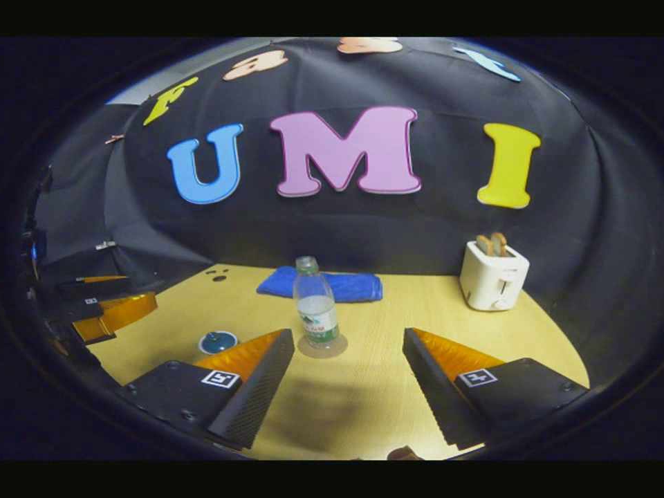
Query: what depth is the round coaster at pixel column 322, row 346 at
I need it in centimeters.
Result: Approximately 37.4 centimeters.
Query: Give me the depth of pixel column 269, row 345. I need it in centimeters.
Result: Approximately 11.8 centimeters.
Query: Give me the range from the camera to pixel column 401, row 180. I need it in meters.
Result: The camera is 0.498 meters from pixel column 401, row 180.
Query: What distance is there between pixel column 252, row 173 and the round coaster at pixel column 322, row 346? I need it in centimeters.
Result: The distance is about 55.1 centimeters.
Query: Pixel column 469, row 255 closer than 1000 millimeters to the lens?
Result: yes
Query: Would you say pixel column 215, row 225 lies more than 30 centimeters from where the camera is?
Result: yes
